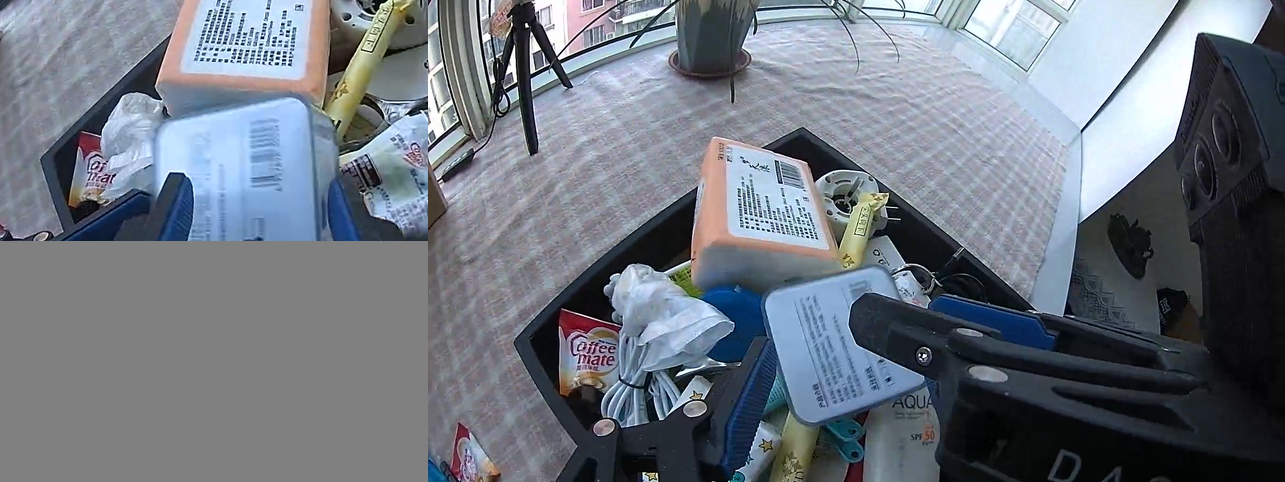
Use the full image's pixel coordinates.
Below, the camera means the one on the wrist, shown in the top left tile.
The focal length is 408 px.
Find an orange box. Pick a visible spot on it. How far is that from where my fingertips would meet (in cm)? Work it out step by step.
Where the fingertips would meet: at (262, 190), depth ≈ 12.9 cm
Orange box: at (251, 27), depth ≈ 20.8 cm
Ahead = object depth - fingertip depth = 20.8 - 12.9 = 7.9 cm
Right of the fingertips ≈ -0.5 cm
Down from the fingertips ≈ -6.2 cm
Distance = √(ahead² + right² + down²) = √(7.9² + (-0.5)² + (-6.2)²) = 10.1 cm
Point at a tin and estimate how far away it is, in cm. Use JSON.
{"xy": [244, 167], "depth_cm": 13.7}
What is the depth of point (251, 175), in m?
0.135
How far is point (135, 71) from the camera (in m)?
0.283
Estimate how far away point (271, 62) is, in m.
0.193
